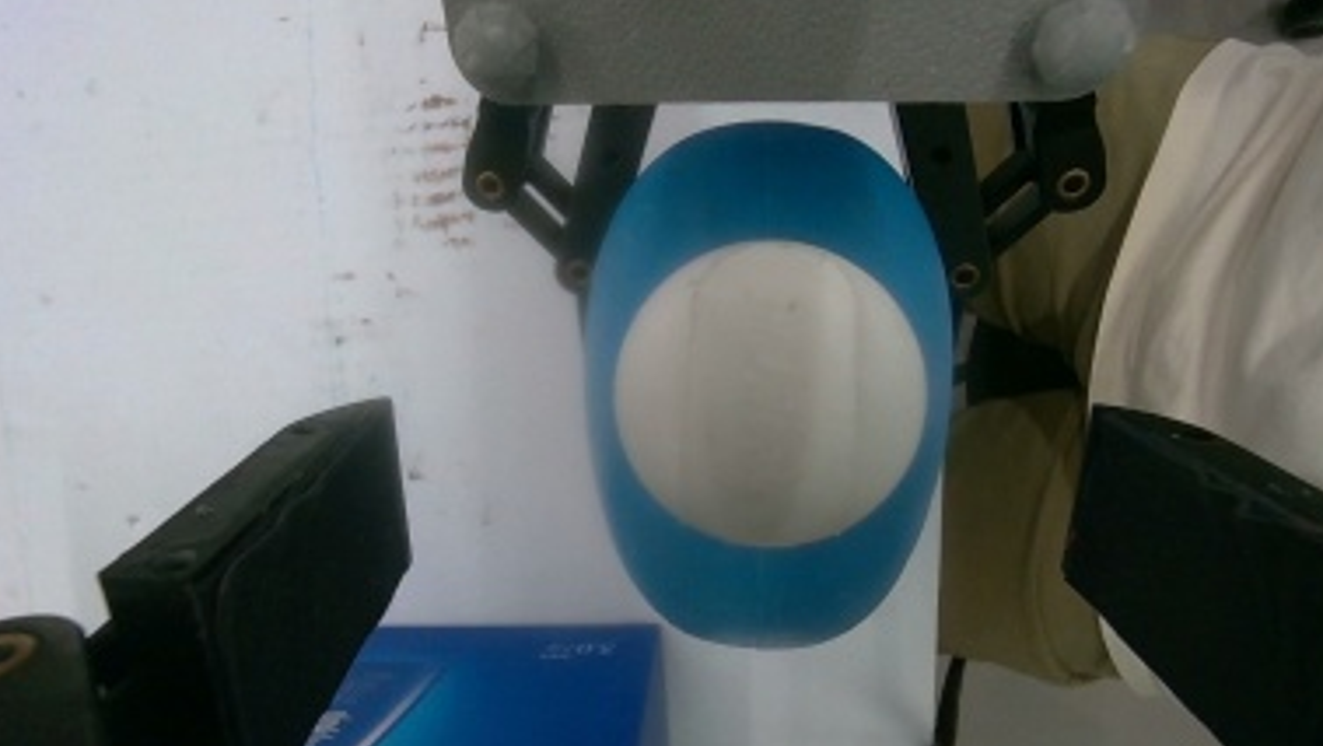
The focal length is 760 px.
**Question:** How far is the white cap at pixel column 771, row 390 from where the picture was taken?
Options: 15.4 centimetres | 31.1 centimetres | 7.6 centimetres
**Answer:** 7.6 centimetres

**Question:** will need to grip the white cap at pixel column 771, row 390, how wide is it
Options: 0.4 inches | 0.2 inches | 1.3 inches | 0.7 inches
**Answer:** 1.3 inches

